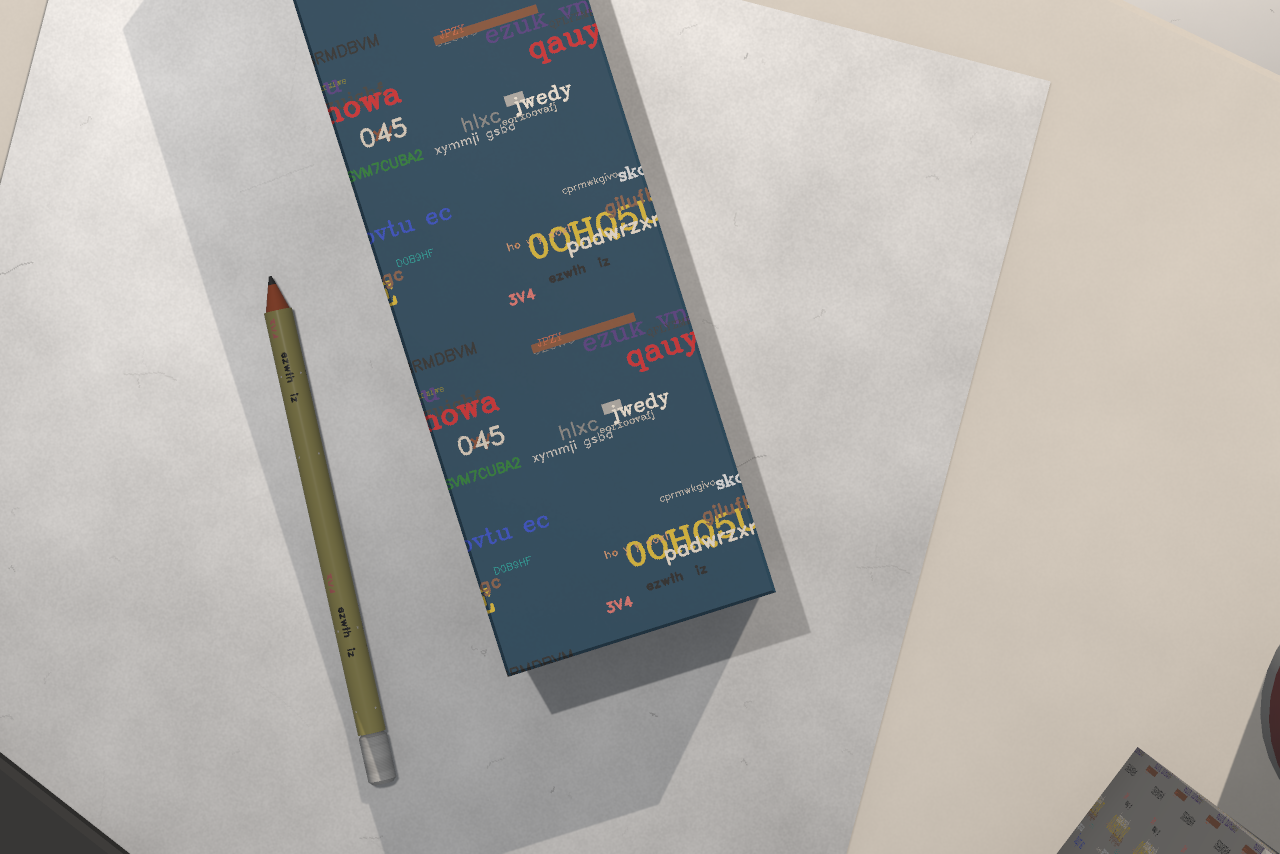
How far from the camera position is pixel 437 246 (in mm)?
920

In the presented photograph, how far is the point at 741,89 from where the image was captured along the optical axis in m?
0.98

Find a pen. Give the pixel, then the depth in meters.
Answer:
[328,538], 0.980 meters

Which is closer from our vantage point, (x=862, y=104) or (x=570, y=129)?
(x=570, y=129)

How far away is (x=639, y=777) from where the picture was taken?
0.99m

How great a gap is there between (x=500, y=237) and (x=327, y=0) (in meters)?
0.07

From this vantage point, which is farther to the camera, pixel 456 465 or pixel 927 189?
pixel 927 189

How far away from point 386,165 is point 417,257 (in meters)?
0.02

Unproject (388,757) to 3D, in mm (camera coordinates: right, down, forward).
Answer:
(-65, 85, 982)

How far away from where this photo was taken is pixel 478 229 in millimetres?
920

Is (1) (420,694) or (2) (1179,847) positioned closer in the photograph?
(2) (1179,847)

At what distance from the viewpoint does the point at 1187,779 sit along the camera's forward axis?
38.94 inches

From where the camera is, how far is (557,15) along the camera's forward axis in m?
0.92

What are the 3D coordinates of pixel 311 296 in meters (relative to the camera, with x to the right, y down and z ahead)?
(-0.085, -0.034, 0.987)

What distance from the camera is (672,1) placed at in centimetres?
98.5

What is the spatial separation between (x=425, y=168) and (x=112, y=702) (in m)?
0.17

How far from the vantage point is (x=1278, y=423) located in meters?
0.99

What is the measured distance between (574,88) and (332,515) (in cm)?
13.7
